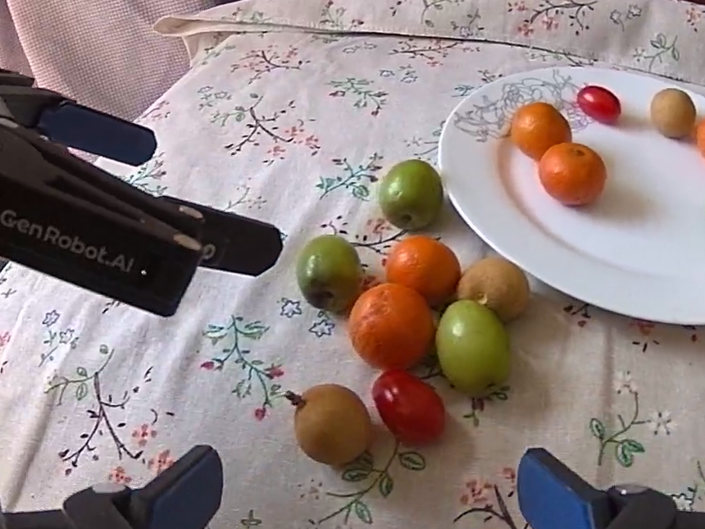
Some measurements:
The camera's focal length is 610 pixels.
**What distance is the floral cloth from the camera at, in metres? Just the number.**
0.244

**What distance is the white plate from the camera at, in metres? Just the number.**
0.236

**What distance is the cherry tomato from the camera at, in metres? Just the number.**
0.207

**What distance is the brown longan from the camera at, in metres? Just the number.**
0.200

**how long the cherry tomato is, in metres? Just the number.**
0.030

